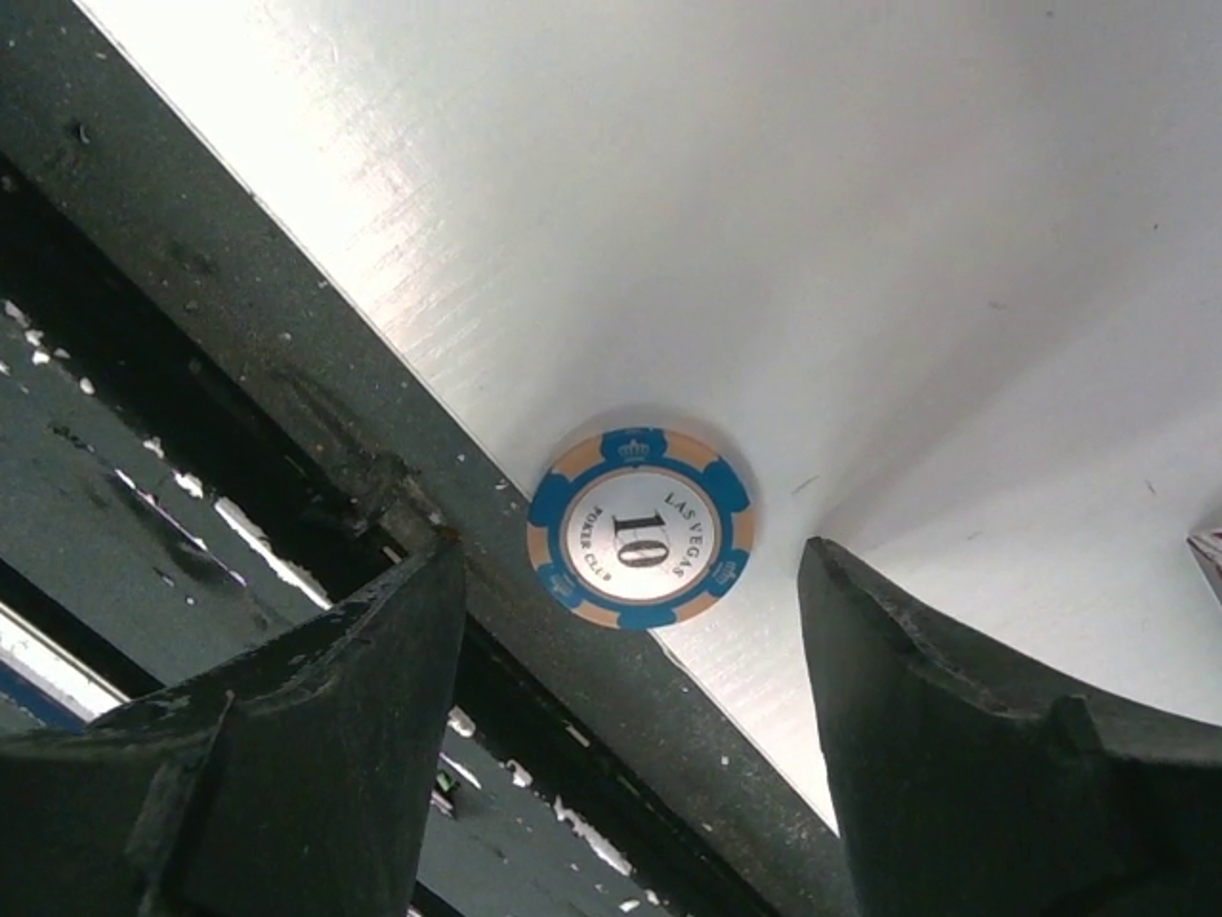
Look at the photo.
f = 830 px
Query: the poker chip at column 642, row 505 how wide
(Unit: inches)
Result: Roughly 1.6 inches.
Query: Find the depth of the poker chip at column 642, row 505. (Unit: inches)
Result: It's roughly 5.7 inches from the lens.
